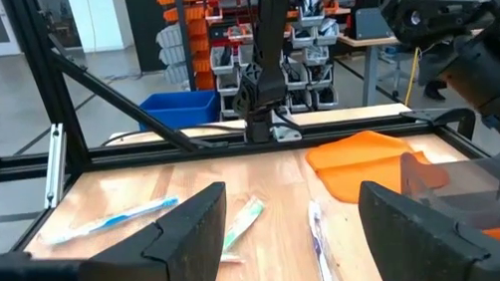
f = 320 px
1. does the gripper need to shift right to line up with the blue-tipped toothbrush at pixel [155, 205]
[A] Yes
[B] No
[B]
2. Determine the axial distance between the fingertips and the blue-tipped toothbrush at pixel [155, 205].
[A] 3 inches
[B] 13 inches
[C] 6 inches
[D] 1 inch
[B]
